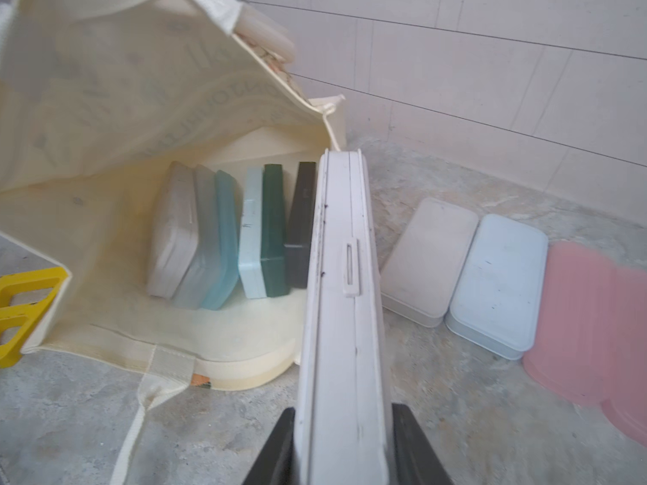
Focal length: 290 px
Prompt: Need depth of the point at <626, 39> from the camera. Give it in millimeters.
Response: The depth is 359 millimeters.

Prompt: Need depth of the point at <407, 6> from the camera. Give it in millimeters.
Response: The depth is 486 millimeters.

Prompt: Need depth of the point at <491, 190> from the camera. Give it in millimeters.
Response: The depth is 500 millimeters.

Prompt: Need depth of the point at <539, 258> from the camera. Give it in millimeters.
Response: The depth is 359 millimeters.

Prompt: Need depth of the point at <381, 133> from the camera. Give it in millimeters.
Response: The depth is 634 millimeters.

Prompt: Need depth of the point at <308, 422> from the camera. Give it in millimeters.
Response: The depth is 76 millimeters.

